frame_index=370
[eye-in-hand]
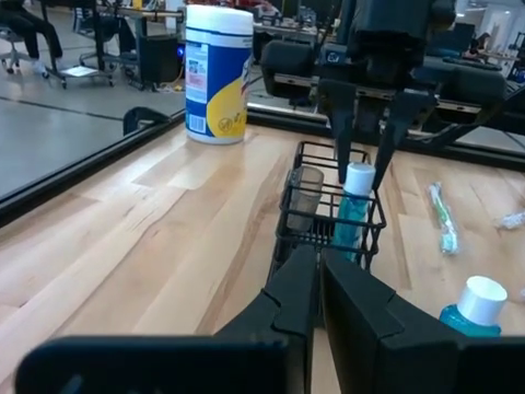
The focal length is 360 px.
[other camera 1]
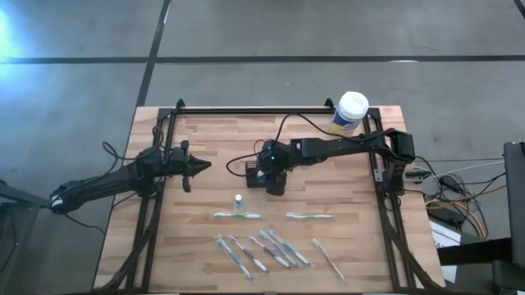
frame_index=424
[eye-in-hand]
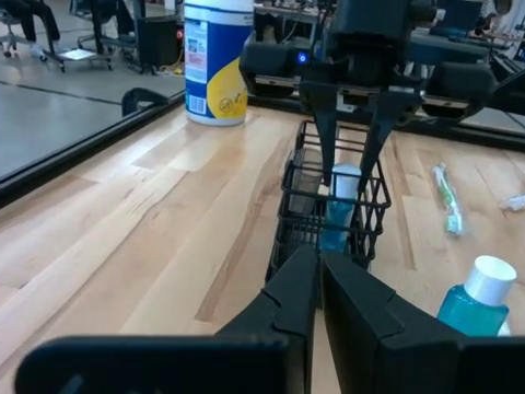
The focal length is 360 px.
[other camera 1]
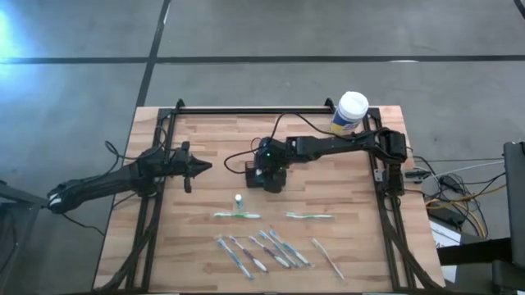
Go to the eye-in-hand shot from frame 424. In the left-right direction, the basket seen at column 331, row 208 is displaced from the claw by 26mm right.
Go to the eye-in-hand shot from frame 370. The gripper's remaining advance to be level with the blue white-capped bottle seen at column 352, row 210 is 172mm.
